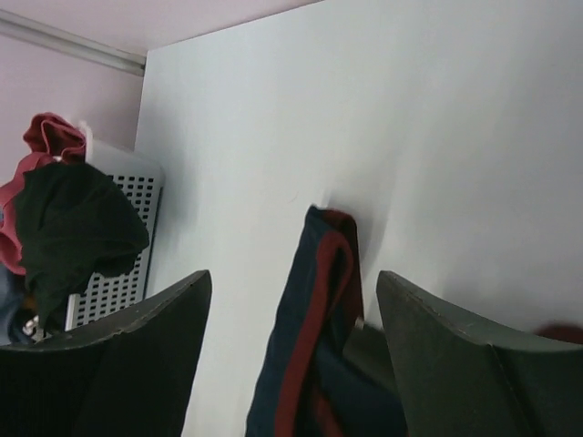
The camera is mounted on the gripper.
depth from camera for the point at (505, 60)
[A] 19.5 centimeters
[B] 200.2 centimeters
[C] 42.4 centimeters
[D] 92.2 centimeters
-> A
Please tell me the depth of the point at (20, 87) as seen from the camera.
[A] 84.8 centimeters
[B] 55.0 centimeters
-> B
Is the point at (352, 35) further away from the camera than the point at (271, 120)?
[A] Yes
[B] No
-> B
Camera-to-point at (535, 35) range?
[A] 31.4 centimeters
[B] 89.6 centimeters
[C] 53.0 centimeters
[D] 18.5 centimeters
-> D
